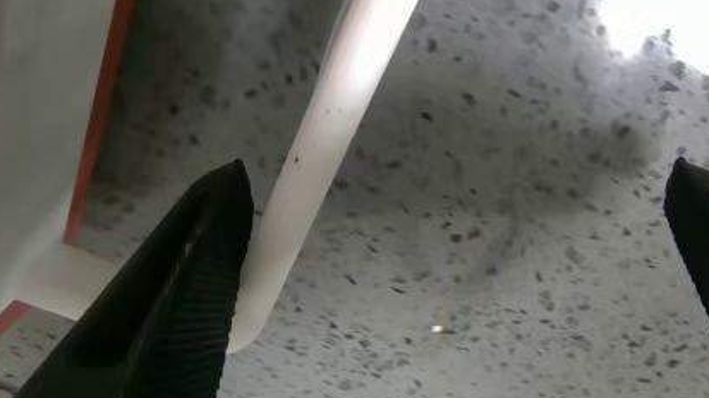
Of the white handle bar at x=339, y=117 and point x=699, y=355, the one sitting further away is point x=699, y=355.
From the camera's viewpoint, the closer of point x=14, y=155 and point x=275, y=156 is point x=14, y=155.
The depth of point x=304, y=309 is 16.7 centimeters.
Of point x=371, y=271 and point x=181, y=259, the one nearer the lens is point x=181, y=259.
